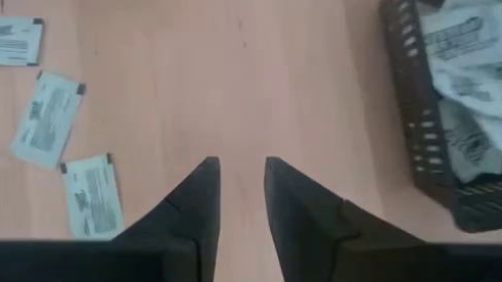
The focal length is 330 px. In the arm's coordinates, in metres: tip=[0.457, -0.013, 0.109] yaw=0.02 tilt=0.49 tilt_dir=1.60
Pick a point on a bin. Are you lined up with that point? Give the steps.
Bin: pixel (411, 88)
Going straight down, the gripper lands at: (222, 169)
Offset right in the image ~ 0.111 m
Offset up in the image ~ 0.048 m
Image right, in the arm's axes = (cos(yaw), sin(yaw)) = (cos(0.02), sin(0.02)) = (1.000, 0.020)
Image up, in the arm's axes = (-sin(yaw), cos(yaw)) = (-0.020, 1.000)
Move = offset right * image right + offset up * image up = 0.111 * (1.000, 0.020) + 0.048 * (-0.020, 1.000) = (0.110, 0.050) m
Target = tip + move = (0.457, -0.013) + (0.110, 0.050) = (0.567, 0.037) m
Length of the move = sqrt(0.110**2 + 0.050**2) = 0.121 m
Lined up (within 0.02 m)? 0.121 >= 0.02, so no
